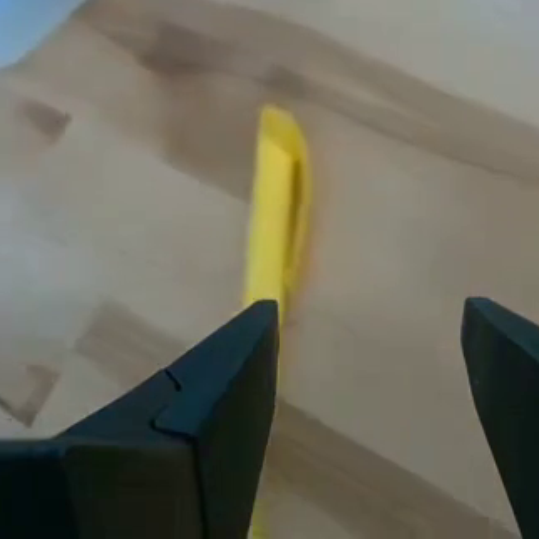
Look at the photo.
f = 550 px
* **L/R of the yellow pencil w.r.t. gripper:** left
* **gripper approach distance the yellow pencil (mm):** 50
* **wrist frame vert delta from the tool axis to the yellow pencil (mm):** up by 8
